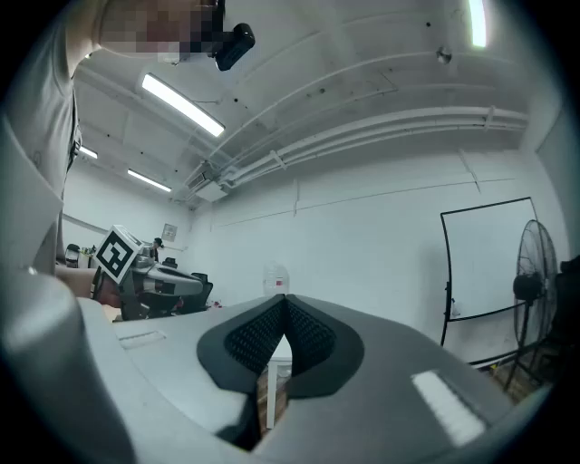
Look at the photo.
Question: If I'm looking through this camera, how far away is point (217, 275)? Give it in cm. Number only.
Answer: 274.5

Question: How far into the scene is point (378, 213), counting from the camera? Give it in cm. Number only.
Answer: 137.9

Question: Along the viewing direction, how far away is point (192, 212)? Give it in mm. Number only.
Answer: 4751

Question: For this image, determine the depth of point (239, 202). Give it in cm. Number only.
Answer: 303.8

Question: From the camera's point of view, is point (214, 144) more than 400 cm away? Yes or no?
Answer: No

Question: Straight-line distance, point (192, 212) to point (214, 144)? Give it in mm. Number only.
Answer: 3375

